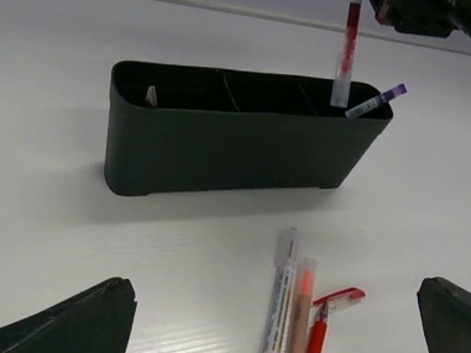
how far in front of the tool tip is the stowed pen at pixel (398, 90), along the approach -> 28.7 cm
Is the stowed pen at pixel (398, 90) found on the right side of the jaws from the camera's view? -> yes
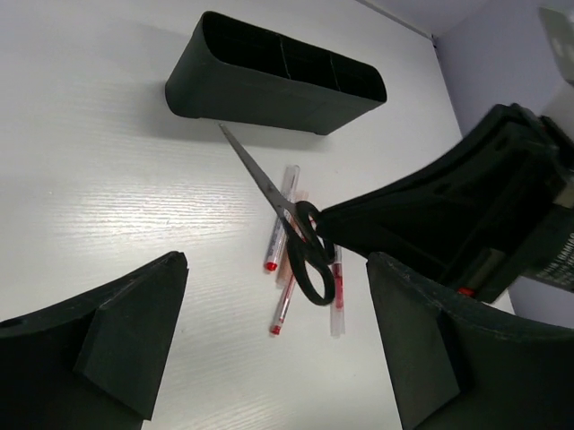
how far in front of the tool tip is the blade at pixel (280, 203), along the approach -> 3.5 cm
